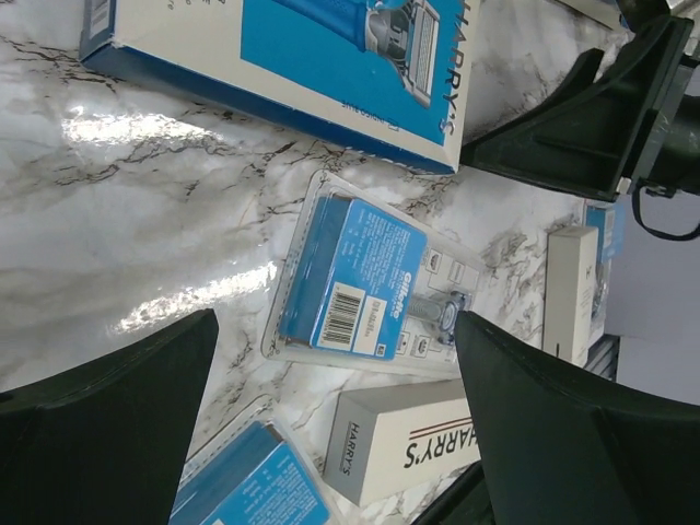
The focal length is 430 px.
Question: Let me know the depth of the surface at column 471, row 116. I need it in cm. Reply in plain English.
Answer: The surface at column 471, row 116 has a depth from the camera of 32.0 centimetres.

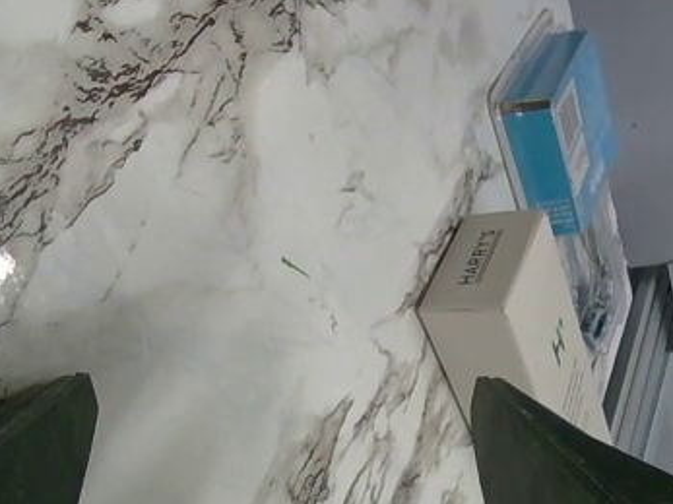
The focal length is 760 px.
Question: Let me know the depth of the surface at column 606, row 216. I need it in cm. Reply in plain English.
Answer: The surface at column 606, row 216 has a depth from the camera of 45.7 centimetres.

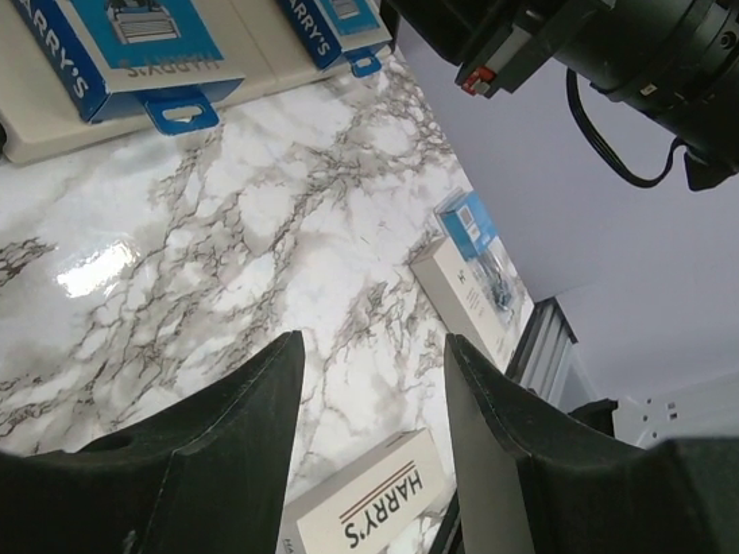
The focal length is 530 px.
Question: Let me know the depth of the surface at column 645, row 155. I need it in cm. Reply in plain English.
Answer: The surface at column 645, row 155 has a depth from the camera of 70.6 centimetres.

